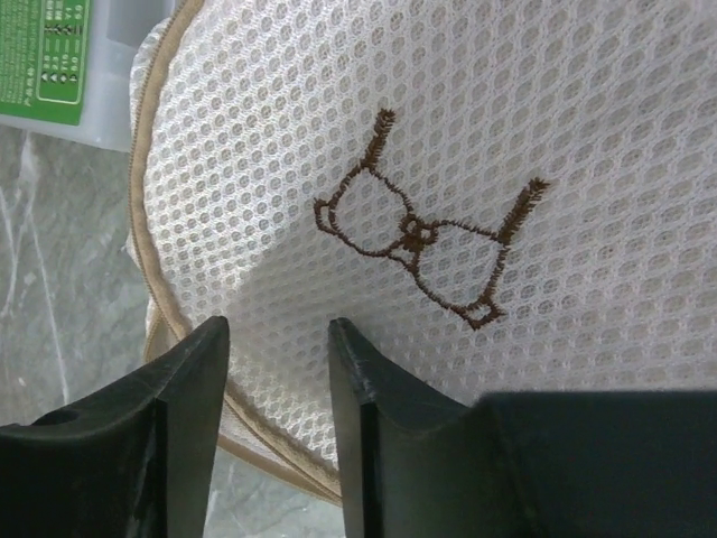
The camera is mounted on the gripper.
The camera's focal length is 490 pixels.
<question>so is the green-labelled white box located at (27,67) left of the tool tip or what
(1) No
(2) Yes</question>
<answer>2</answer>
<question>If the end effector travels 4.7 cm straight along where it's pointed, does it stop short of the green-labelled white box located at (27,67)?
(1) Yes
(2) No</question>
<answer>1</answer>
